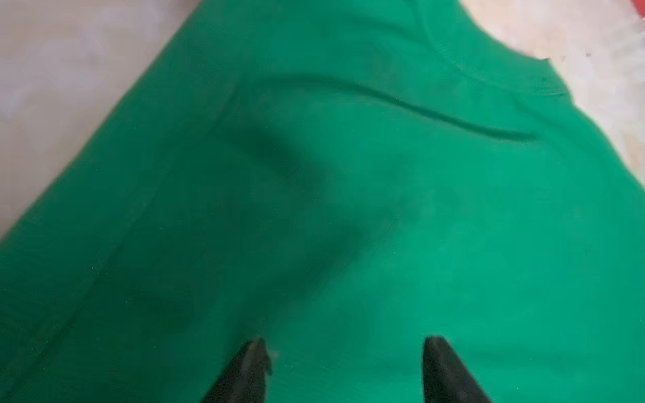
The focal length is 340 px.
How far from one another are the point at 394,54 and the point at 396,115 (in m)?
0.025

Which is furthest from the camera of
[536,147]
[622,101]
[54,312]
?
[622,101]

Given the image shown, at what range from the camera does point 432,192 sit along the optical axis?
151mm

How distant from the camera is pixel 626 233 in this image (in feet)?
0.841

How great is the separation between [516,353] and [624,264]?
148 mm

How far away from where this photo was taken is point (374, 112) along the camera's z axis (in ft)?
0.443

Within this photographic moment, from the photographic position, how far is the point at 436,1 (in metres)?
0.149

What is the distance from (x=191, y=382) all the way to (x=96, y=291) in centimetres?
3.9

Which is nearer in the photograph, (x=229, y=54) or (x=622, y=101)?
(x=229, y=54)

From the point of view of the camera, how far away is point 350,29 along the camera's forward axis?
5.21 inches

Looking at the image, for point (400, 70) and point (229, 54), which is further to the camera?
point (400, 70)

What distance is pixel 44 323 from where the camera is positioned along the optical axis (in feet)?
0.332

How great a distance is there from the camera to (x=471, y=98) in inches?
6.63

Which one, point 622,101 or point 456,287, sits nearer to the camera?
point 456,287

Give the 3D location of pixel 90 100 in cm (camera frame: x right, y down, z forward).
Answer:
(-7.0, -2.9, 10.7)

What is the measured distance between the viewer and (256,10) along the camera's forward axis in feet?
0.402

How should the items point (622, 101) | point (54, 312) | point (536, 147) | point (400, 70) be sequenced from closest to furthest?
point (54, 312), point (400, 70), point (536, 147), point (622, 101)

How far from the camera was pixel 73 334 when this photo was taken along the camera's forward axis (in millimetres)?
104

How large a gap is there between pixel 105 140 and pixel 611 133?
36.7 cm

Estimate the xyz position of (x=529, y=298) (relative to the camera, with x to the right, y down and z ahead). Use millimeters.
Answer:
(114, 49, 188)

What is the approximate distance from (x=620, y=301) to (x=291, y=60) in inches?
11.05

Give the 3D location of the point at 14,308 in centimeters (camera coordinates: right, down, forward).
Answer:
(-8.0, 2.5, 9.8)

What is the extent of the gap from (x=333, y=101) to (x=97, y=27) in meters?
0.079
